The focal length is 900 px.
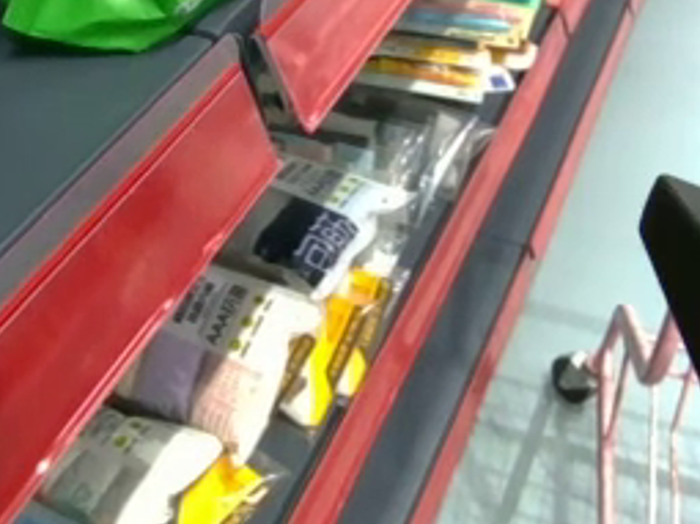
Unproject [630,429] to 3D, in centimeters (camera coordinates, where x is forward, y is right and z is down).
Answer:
(131.7, 37.8, 22.7)

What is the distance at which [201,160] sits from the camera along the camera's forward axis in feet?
0.880

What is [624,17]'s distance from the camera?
184.3cm

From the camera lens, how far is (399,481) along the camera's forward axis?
3.550 feet

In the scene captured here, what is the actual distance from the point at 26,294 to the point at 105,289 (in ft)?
0.088

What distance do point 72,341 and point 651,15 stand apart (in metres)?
2.041

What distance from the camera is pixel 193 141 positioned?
10.46 inches

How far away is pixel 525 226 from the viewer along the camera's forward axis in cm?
141.2

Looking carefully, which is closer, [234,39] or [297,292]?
[234,39]

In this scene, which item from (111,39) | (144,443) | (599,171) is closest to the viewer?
(111,39)

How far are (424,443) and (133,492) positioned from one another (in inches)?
23.31

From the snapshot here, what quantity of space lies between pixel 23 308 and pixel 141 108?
7.3 cm

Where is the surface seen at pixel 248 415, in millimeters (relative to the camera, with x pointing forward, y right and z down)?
(633, -70, 105)

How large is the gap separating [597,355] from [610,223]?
374 mm

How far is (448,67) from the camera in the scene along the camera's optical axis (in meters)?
0.993

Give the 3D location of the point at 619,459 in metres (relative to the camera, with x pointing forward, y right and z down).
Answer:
(1.276, 0.352, 0.260)

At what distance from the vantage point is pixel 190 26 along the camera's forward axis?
28.9 centimetres

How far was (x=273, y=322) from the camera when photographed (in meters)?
0.650

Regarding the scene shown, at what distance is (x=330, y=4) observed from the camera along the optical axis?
330mm

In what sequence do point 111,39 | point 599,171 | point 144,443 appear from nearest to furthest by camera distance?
point 111,39 < point 144,443 < point 599,171

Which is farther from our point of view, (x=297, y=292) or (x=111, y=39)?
(x=297, y=292)

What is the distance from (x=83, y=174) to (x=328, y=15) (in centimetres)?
13.0
